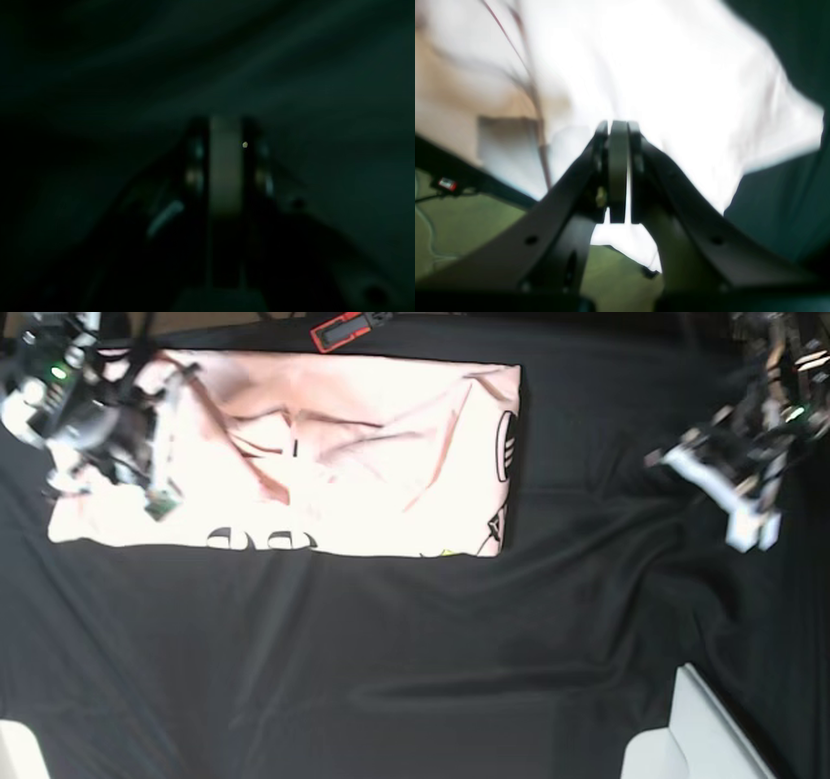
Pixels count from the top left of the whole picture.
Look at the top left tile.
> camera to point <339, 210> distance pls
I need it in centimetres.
17.7 centimetres
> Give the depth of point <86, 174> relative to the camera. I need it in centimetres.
17.3 centimetres
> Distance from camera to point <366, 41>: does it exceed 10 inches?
no
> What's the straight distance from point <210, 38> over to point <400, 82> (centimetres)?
8.8 centimetres
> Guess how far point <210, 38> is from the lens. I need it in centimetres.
17.5 centimetres
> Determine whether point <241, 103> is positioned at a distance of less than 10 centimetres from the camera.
no
